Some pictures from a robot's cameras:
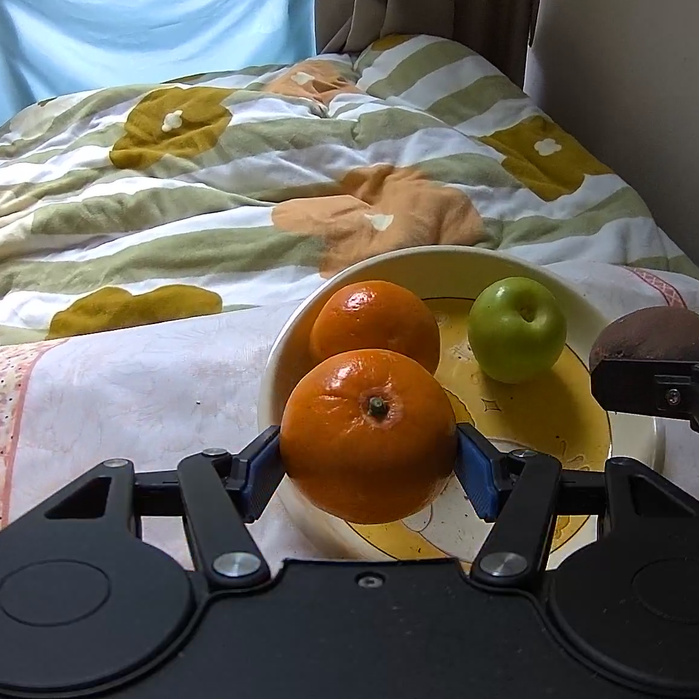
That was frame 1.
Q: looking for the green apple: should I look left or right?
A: Right.
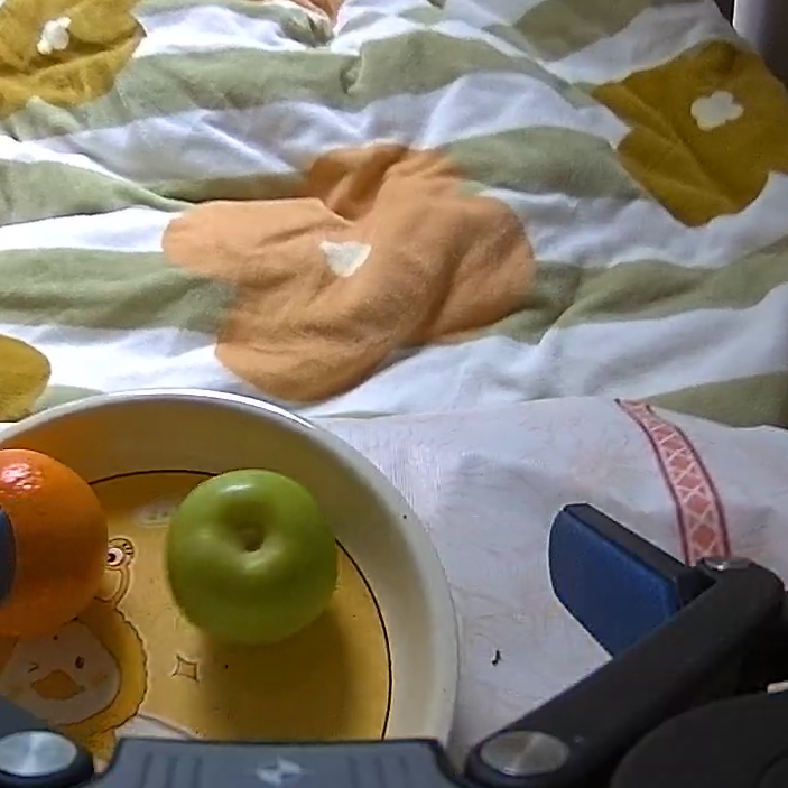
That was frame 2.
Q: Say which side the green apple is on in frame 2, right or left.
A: Left.
